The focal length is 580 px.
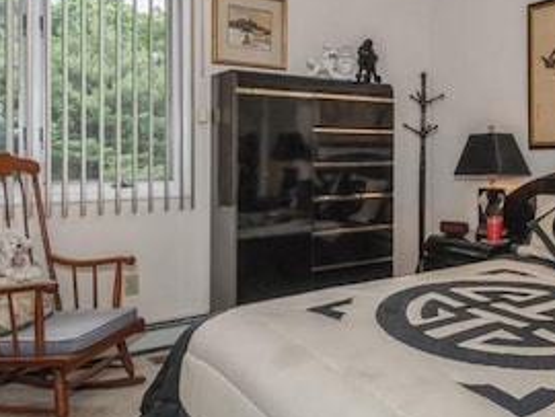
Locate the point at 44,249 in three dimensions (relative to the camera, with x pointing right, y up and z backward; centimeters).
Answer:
(-112, -18, -338)

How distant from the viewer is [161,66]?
3.78m

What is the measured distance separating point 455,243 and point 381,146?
942 millimetres

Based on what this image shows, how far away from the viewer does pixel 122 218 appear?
3752mm

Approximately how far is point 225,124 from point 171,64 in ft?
1.65

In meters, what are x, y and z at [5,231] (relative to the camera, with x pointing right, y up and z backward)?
(-1.26, -0.08, -3.28)

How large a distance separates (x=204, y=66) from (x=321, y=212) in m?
1.20

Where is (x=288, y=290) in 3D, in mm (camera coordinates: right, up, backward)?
(108, -496, -3821)

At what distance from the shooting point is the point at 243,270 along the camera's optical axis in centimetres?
369

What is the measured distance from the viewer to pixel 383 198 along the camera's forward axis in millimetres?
4100

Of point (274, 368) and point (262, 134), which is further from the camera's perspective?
point (262, 134)

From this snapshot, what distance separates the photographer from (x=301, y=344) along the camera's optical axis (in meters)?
1.89

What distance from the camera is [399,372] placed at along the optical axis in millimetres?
1597

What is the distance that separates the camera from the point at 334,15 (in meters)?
4.16

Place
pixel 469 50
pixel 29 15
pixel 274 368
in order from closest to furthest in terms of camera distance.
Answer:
pixel 274 368
pixel 29 15
pixel 469 50

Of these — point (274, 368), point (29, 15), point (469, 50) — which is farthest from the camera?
point (469, 50)

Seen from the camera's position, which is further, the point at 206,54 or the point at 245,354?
the point at 206,54

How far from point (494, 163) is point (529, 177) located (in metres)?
0.39

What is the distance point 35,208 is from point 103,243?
1.31 ft

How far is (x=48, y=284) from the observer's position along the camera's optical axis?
104 inches

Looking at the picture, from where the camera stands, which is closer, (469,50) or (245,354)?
(245,354)

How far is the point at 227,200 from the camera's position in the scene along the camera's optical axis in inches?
147

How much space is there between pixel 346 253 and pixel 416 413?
262 centimetres
